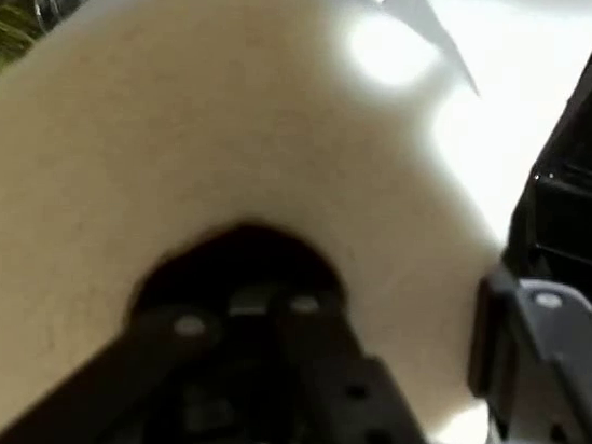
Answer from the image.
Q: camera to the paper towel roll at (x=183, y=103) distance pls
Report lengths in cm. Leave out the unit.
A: 13
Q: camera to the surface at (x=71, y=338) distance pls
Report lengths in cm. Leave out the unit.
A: 14
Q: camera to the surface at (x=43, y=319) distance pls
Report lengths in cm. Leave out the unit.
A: 14
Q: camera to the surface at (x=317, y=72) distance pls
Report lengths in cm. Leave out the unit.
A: 13
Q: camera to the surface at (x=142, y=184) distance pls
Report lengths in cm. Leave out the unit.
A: 13
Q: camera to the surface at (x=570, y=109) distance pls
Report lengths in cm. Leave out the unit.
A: 78
